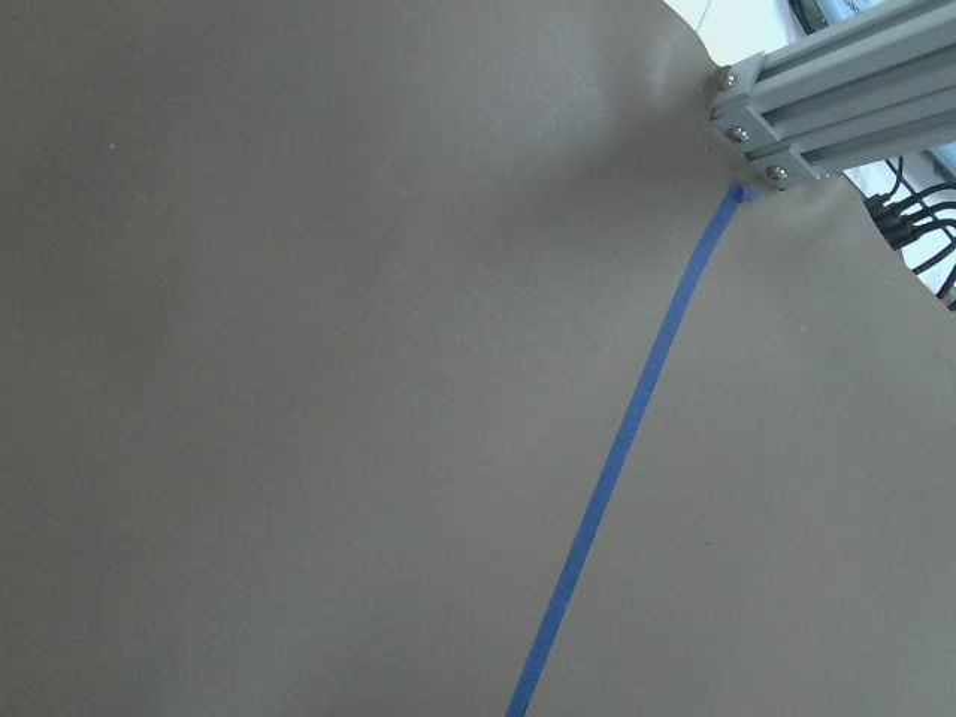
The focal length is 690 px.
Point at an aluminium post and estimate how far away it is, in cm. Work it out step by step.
Location: (807, 88)
Endpoints: (826, 30), (860, 164)
Span in pixels = √((860 - 826)² + (164 - 30)²) = 138 px
True span ≈ 6.6 cm
Depth = focal length × true span / span in pixels = 690 × 6.6 / 138 = 33.0 cm
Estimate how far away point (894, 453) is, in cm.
43.0
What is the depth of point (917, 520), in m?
0.443
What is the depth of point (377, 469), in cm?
27.1
